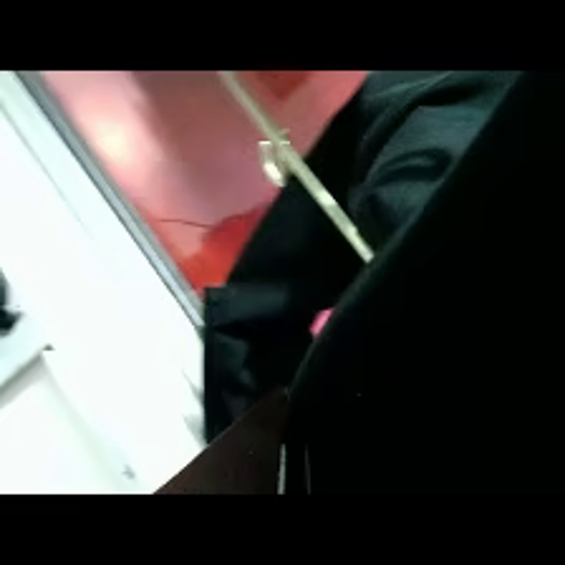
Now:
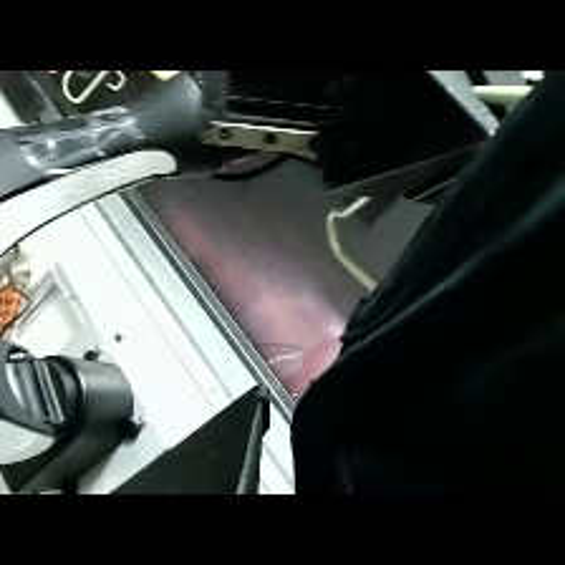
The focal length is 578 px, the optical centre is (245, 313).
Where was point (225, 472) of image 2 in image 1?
on the gripper
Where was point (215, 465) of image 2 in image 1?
on the gripper
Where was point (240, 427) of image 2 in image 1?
on the gripper
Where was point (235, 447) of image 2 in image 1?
on the gripper
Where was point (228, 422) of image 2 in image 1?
on the gripper
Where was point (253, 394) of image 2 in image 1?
on the gripper
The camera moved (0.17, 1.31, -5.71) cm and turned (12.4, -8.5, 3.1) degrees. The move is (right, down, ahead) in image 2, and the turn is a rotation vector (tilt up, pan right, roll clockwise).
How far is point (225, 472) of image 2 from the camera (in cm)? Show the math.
Match in image 1: it moves with the camera, so can't triangulate
Estimated depth ~ 11.0 cm
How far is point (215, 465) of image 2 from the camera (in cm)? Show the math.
Match in image 1: it moves with the camera, so can't triangulate
Estimated depth ~ 11.2 cm
